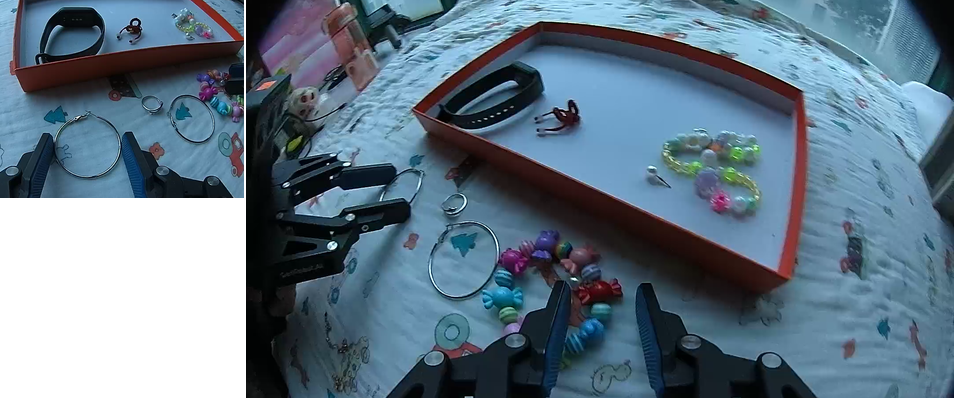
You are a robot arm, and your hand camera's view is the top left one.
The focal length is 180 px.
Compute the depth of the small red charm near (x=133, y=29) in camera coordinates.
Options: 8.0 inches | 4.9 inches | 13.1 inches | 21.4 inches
8.0 inches
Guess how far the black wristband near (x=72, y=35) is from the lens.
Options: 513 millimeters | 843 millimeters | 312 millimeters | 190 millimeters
190 millimeters
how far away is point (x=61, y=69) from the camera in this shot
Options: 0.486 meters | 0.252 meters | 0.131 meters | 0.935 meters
0.131 meters
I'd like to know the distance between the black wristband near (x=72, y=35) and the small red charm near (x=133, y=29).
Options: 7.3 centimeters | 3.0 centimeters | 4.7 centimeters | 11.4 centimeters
7.3 centimeters
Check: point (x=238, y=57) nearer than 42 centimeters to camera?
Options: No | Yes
Yes
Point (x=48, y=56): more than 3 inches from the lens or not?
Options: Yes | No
Yes
